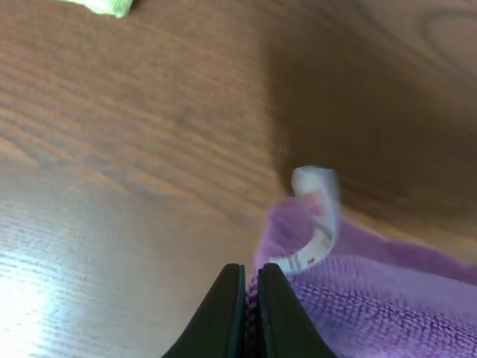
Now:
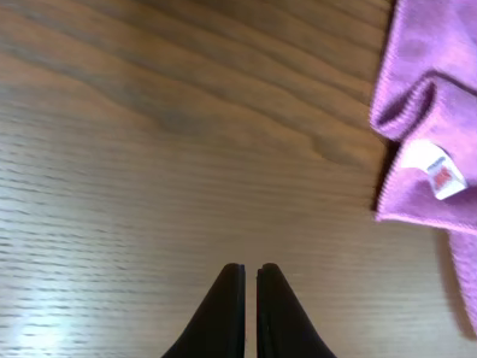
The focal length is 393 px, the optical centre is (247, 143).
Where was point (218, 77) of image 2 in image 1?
[259, 197]
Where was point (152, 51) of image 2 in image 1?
[228, 182]
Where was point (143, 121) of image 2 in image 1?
[221, 216]
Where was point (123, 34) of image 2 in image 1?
[216, 174]
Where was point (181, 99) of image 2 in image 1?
[240, 206]
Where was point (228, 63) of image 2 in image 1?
[265, 190]
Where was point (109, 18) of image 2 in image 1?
[210, 167]
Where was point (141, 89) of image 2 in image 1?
[221, 200]
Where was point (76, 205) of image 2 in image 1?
[183, 257]
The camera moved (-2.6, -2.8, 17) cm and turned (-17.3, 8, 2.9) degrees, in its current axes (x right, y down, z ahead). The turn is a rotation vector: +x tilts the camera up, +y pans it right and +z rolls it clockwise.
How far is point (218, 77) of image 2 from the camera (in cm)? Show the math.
Same point in image 1: (259, 197)
Lens distortion: small
Corrected for the turn = (259, 197) rotated by (17.3, -8, -2.9) degrees = (203, 78)
Shift in x = 203 - 218 = -15 px
Pixels from centre = 203 - 247 = -44 px
Depth = (focal length × move right - pixels from centre × move ahead) / shift = (393 × (-2.6) - (-44) × 17) / (-15) = (-1021.8 - (-748)) / (-15) = -273.8 / (-15) = 18.3 cm
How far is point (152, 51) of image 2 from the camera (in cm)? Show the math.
Same point in image 1: (228, 182)
Lens distortion: small
Corrected for the turn = (228, 182) rotated by (17.3, -8, -2.9) degrees = (170, 64)
Shift in x = 170 - 152 = 18 px
Pixels from centre = 170 - 247 = -77 px
Depth = (focal length × move right - pixels from centre × move ahead) / shift = (393 × (-2.6) - (-77) × 17) / 18 = (-1021.8 - (-1309)) / 18 = 287.2 / 18 = 16.0 cm
